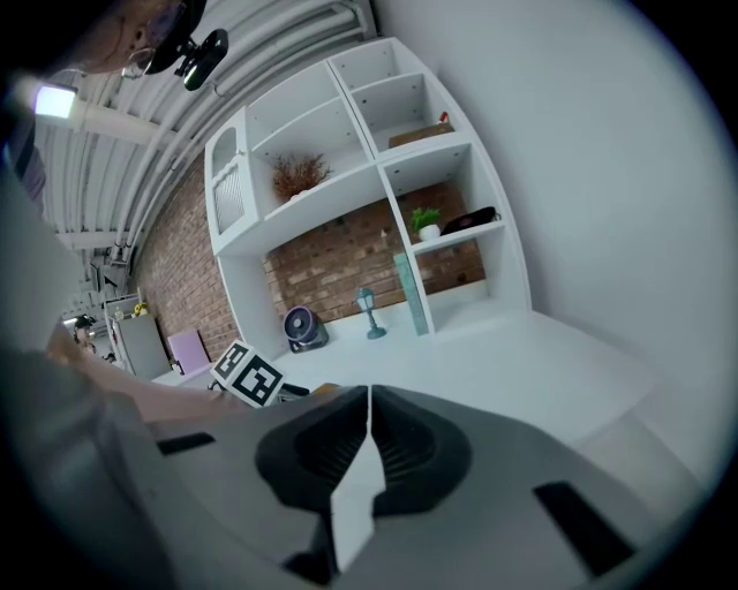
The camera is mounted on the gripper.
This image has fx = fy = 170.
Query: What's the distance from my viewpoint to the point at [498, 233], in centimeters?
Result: Its depth is about 40.3 cm.
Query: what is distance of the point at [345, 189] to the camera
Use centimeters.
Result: 49.6 cm, roughly.
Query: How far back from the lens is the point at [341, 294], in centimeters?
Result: I'd say 82.1 cm.
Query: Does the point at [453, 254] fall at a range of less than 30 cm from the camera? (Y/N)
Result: N
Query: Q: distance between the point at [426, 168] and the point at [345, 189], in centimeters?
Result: Around 26.2 cm.
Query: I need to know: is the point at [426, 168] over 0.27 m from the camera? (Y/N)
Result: Y
